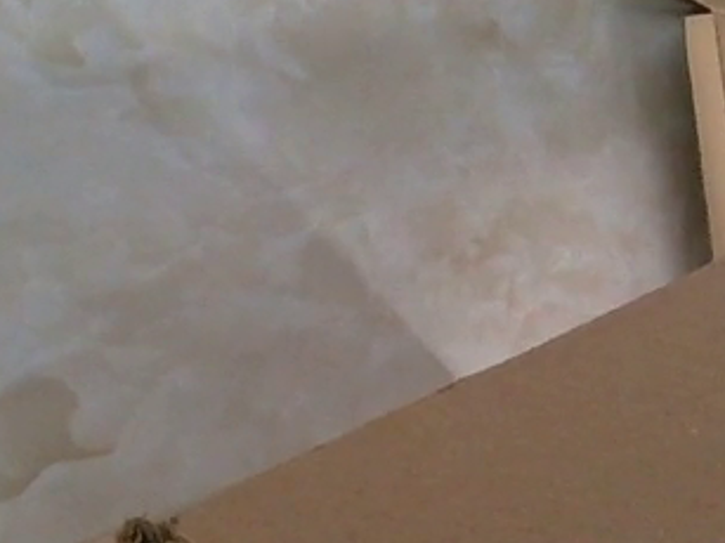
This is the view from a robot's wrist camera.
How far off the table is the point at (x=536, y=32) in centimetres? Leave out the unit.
0.0
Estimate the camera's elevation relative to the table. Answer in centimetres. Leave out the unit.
25.6
